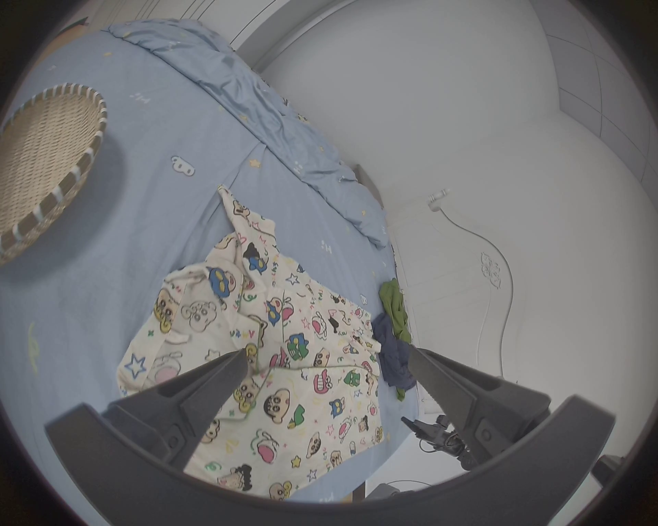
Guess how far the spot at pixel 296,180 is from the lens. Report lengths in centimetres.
53.6 centimetres

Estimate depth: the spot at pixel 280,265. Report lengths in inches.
12.7 inches

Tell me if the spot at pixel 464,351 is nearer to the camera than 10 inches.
no

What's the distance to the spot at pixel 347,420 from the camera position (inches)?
12.8 inches

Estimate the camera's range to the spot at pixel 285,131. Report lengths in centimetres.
48.2 centimetres

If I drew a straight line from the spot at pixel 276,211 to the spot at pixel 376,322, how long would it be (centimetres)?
48.7 centimetres

